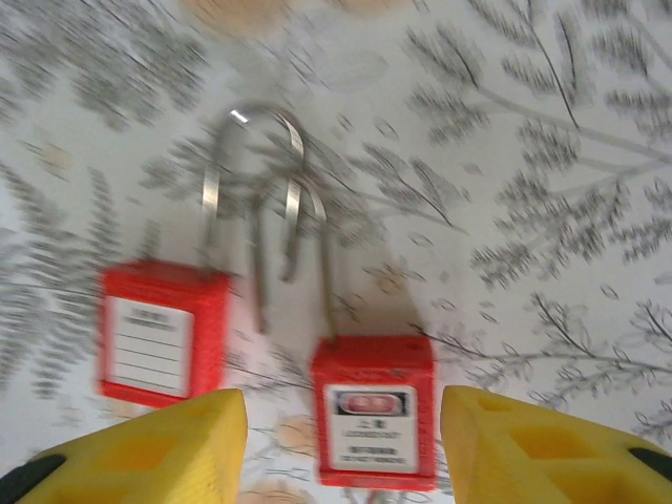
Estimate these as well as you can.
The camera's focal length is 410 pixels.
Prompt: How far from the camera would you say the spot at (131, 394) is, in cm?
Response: The camera is 13.8 cm from the spot at (131, 394).

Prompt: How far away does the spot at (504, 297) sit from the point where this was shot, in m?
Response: The spot at (504, 297) sits about 0.133 m away.

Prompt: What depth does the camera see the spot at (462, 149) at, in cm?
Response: The camera is 12.7 cm from the spot at (462, 149).

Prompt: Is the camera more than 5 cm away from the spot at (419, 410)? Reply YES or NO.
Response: YES

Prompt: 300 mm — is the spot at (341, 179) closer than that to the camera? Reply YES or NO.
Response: YES

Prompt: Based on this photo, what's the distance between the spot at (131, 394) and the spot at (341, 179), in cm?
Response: About 10.1 cm, straight-line.

